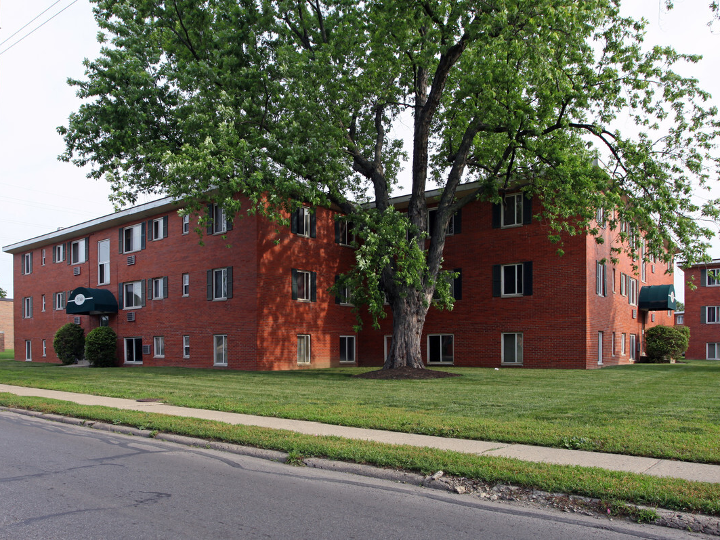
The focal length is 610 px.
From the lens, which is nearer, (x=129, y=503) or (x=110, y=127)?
(x=129, y=503)

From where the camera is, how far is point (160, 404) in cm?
1277

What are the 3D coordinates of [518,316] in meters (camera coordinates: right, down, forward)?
(6.51, 1.92, 25.14)

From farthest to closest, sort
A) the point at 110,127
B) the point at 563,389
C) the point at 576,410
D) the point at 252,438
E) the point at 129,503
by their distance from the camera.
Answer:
the point at 110,127 > the point at 563,389 > the point at 576,410 > the point at 252,438 > the point at 129,503

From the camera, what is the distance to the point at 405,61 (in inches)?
751

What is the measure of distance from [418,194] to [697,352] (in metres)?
33.8

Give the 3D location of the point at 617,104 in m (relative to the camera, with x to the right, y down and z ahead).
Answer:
(7.56, -4.88, 18.06)

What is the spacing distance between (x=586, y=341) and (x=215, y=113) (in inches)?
631

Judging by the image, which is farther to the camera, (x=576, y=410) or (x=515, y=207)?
(x=515, y=207)

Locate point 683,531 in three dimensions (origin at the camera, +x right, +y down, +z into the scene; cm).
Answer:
(265, 214, 505)

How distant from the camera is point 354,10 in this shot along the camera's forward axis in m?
19.4

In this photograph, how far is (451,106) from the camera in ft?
70.9

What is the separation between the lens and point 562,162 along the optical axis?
18732 mm

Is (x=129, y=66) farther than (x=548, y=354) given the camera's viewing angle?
No

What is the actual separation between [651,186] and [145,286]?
894 inches

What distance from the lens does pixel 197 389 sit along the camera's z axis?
15657 mm

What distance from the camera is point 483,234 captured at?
2622cm

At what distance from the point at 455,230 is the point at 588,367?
26.2 feet

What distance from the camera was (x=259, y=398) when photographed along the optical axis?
13.4 meters

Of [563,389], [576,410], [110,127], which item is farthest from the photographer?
[110,127]

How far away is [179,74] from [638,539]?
57.1 feet

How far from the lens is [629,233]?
3003 centimetres

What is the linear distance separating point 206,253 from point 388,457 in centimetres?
2091
